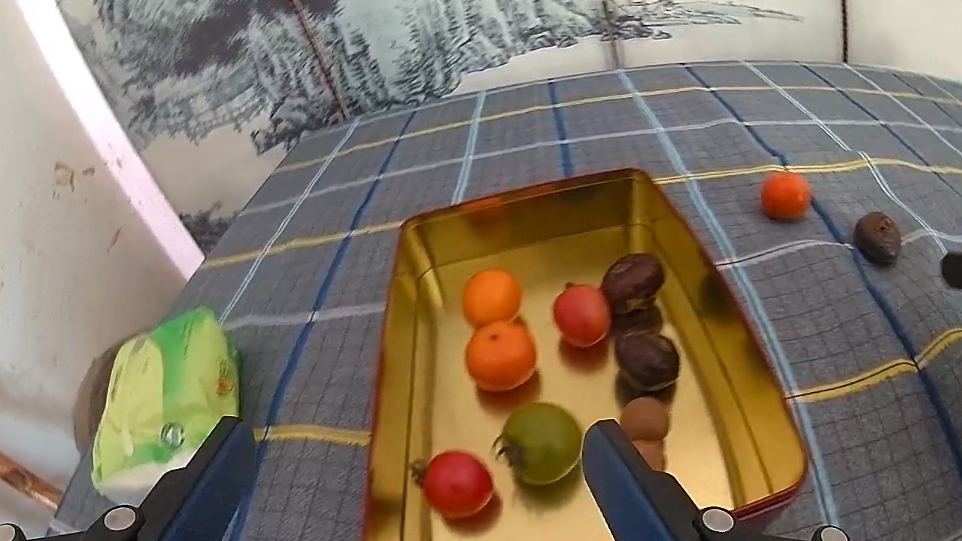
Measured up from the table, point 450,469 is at 0.027 meters.
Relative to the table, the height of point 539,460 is 0.026 meters.
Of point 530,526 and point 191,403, point 530,526 is lower.
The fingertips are 0.103 meters off the table.
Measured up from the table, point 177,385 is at 0.054 meters.
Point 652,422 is 0.020 meters above the table.
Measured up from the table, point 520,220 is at 0.025 meters.
